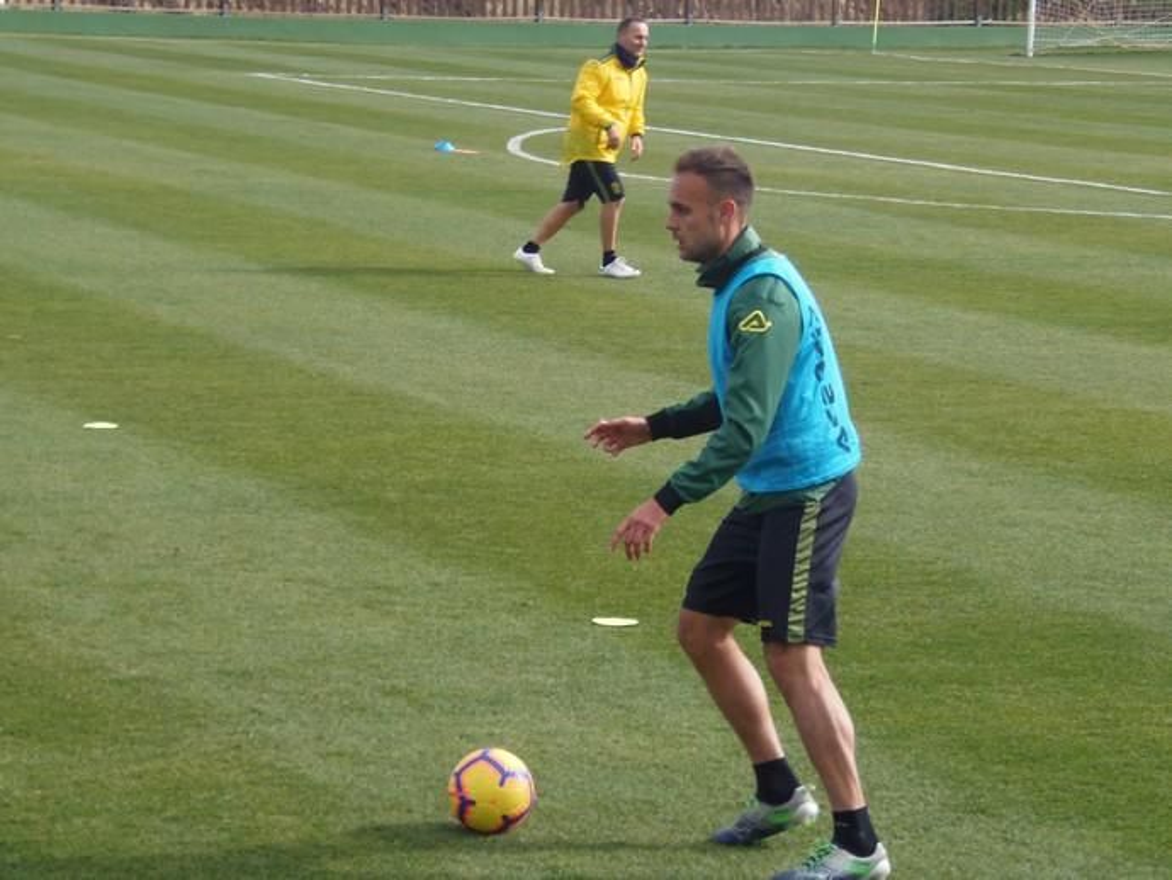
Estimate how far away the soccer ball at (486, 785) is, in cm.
721.5
